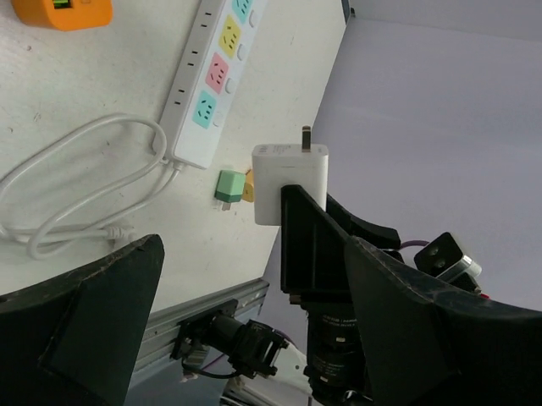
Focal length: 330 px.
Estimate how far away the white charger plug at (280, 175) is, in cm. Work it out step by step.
True size: about 5.1 cm
Edges: (254, 177), (327, 174)
Size in the image = sqrt((327 - 254)^2 + (177 - 174)^2) = 73 px
Depth = focal length * true size / size in the image = 330 * 5.1 / 73 = 23.1 cm
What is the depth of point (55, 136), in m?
0.254
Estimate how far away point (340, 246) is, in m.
0.240
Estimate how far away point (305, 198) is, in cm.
23.2
